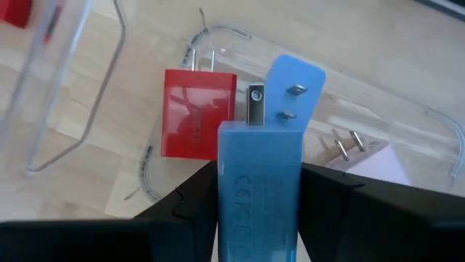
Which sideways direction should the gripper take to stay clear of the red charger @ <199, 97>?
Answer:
right
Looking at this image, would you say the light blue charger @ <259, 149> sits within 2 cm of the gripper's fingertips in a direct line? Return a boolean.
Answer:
False
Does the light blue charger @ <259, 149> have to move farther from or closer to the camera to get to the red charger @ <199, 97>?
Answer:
farther
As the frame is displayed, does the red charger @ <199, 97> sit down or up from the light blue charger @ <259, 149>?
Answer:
up
